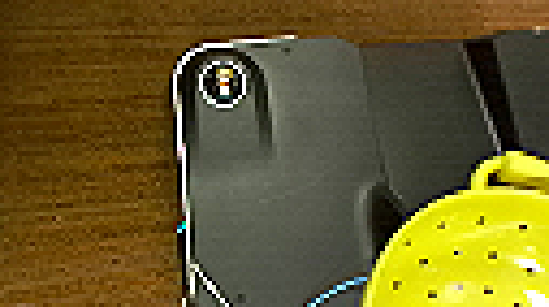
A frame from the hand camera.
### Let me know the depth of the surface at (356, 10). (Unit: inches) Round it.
32

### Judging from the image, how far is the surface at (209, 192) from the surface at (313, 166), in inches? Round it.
5

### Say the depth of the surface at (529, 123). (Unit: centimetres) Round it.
51

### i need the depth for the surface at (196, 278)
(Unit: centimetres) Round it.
40

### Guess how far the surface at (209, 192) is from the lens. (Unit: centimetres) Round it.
43

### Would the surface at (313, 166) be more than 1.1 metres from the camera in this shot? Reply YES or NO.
NO.

